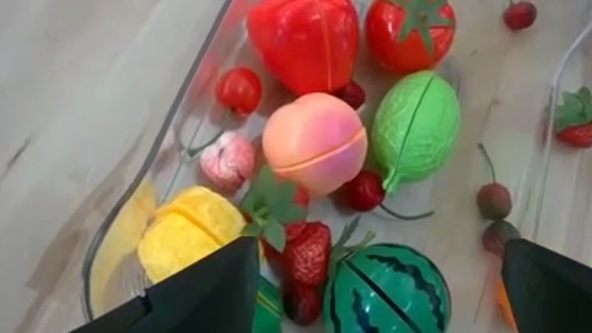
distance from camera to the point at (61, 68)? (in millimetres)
245 millimetres
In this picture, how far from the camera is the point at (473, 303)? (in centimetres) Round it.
28 centimetres
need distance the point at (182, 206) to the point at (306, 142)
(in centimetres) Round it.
6 centimetres
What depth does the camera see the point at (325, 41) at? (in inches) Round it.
9 inches
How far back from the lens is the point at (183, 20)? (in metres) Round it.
0.27 metres
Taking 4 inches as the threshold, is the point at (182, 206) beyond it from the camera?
yep
